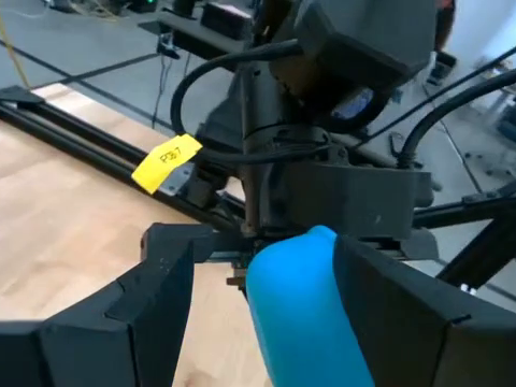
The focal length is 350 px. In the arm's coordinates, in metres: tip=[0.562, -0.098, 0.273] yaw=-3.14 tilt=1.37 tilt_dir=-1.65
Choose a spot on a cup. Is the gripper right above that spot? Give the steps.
Cup: at (303, 306)
Spot straight below the gripper: (250, 281)
Gap right in the picture ≈ 0.016 m
Gap up in the picture ≈ -0.009 m
Picture right, in the arm's axes = (cos(yaw), sin(yaw)) = (cos(-3.14), sin(-3.14)) = (-1.000, -0.002)
Picture up, in the arm's axes = (-sin(yaw), cos(yaw)) = (0.002, -1.000)
Move = gap right * picture right + gap up * picture up = 0.016 * (-1.000, -0.002) + (-0.009) * (0.002, -1.000) = (-0.016, 0.009) m
New position = tip + move = (0.562, -0.098) + (-0.016, 0.009) = (0.546, -0.089) m
Distance to move = sqrt((-0.016)^2 + 0.009^2) = 0.018 m
Lined up (within 0.02 m)? 0.018 < 0.02, so yes
